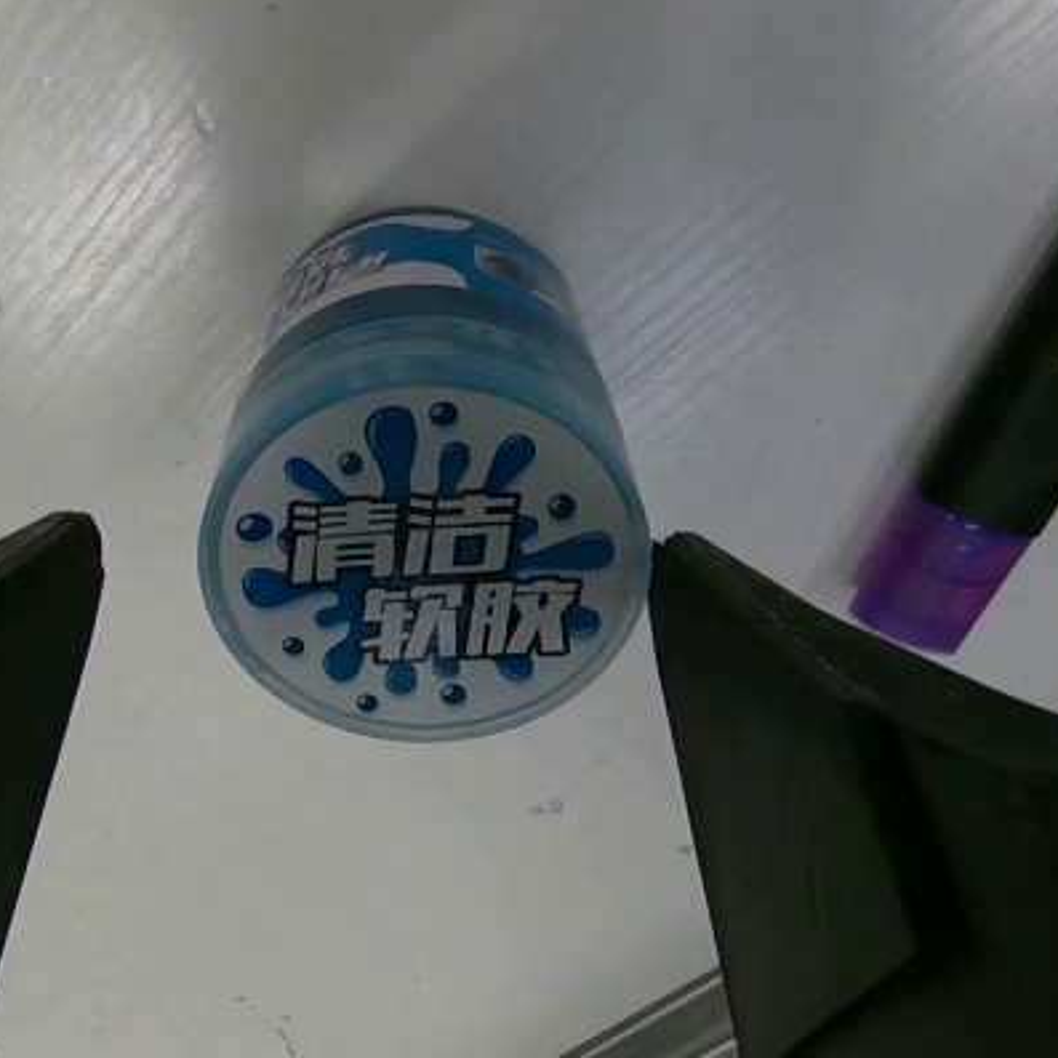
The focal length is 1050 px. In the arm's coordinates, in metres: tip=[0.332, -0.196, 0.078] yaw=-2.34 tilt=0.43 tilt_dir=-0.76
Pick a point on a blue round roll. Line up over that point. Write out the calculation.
Blue round roll: at (425, 539)
Spot straight below the gripper: (367, 545)
Gap right in the image ≈ 0.009 m
Gap up in the image ≈ 0.004 m
Image right, in the arm's axes = (cos(yaw), sin(yaw)) = (cos(-2.34), sin(-2.34)) = (-0.696, -0.718)
Image up, in the arm's axes = (-sin(yaw), cos(yaw)) = (0.718, -0.696)
Move = gap right * image right + gap up * image up = 0.009 * (-0.696, -0.718) + 0.004 * (0.718, -0.696) = (-0.003, -0.009) m
Goal = tip + move = (0.332, -0.196) + (-0.003, -0.009) = (0.329, -0.205) m
Distance to move = sqrt((-0.003)^2 + (-0.009)^2) = 0.009 m
Already lined up (within 0.02 m)? 0.009 < 0.02, so yes
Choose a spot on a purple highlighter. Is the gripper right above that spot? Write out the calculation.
Purple highlighter: at (1051, 433)
Spot straight below the gripper: (367, 545)
Gap right in the image ≈ 0.128 m
Gap up in the image ≈ -0.007 m (as if seen from straight overhead; perspective puts the point's pixel above the landing spot)
Image right, in the arm's axes = (cos(yaw), sin(yaw)) = (cos(-2.34), sin(-2.34)) = (-0.696, -0.718)
Image up, in the arm's axes = (-sin(yaw), cos(yaw)) = (0.718, -0.696)
Move = gap right * image right + gap up * image up = 0.128 * (-0.696, -0.718) + (-0.007) * (0.718, -0.696) = (-0.094, -0.087) m
Goal = tip + move = (0.332, -0.196) + (-0.094, -0.087) = (0.238, -0.283) m
Distance to move = sqrt((-0.094)^2 + (-0.087)^2) = 0.128 m
Lined up (within 0.02 m)? 0.128 >= 0.02, so no
